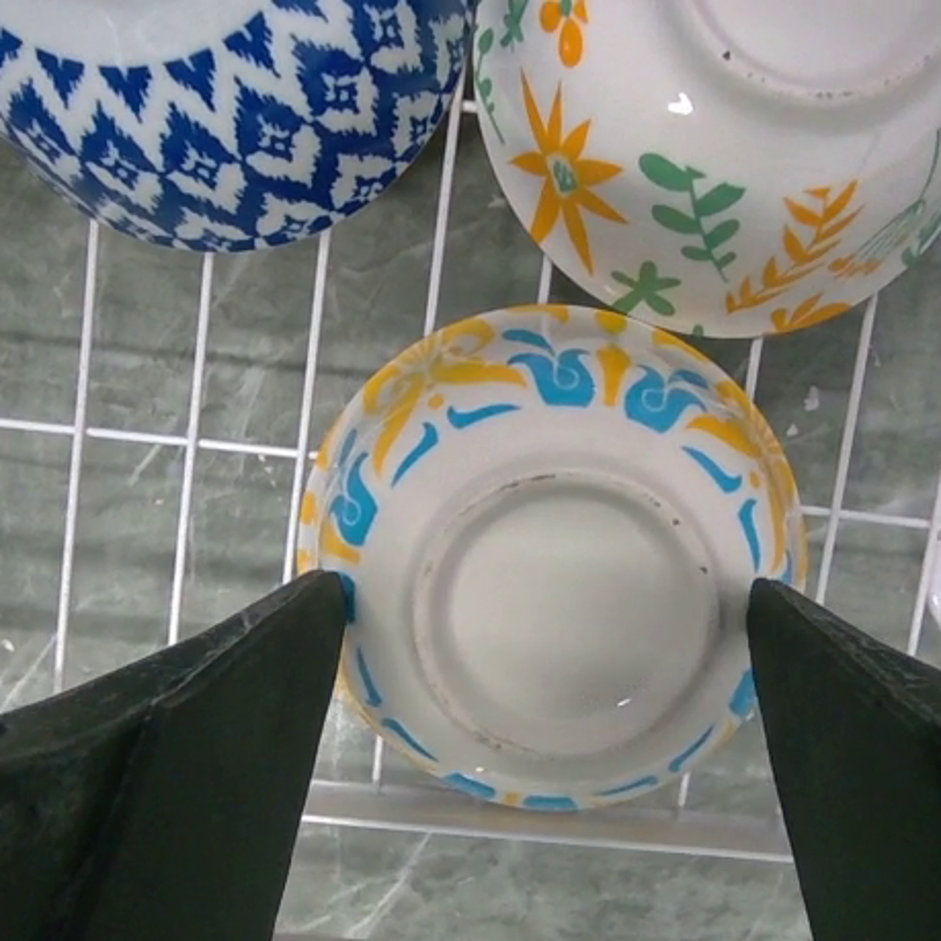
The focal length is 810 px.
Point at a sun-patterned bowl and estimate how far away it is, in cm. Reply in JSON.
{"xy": [550, 501], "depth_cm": 13.9}
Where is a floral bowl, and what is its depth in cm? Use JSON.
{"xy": [206, 124], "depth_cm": 14.2}
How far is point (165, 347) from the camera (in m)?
0.228
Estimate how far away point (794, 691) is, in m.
0.123
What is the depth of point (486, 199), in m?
0.227
